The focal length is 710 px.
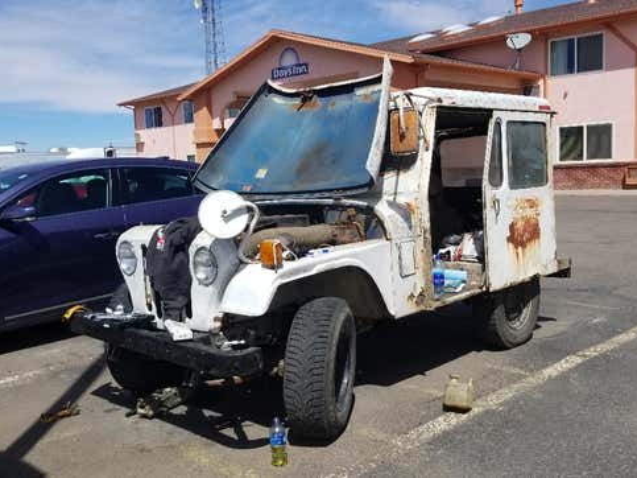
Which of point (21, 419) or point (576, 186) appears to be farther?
point (576, 186)

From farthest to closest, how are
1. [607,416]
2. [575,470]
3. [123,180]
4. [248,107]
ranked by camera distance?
[123,180] → [248,107] → [607,416] → [575,470]

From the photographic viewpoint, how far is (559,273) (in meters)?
6.31

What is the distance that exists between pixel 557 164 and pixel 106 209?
20.4m

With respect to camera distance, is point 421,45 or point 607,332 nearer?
point 607,332

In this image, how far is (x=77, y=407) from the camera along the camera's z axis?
4931mm

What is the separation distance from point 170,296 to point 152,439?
0.91 meters

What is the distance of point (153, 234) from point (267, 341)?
3.12ft

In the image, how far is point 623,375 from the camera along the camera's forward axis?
5.07 m

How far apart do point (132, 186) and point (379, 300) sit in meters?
3.59

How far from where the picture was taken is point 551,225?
20.1ft

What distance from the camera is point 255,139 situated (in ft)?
18.2

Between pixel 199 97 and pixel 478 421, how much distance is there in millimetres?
24531

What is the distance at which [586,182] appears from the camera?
23914 mm

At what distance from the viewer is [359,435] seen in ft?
13.9

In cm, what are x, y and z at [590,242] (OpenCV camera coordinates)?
(465, 6, 1211)

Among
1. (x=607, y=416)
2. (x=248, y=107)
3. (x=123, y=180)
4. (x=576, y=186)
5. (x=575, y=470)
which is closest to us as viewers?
(x=575, y=470)

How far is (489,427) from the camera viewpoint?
13.9 ft

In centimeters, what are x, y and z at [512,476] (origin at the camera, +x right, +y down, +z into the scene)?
(98, 120, 359)

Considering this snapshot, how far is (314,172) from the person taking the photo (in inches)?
198

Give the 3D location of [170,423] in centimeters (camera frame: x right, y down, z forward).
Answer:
(-94, 117, 456)

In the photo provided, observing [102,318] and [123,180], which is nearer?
[102,318]

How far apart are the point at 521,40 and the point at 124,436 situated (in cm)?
2131
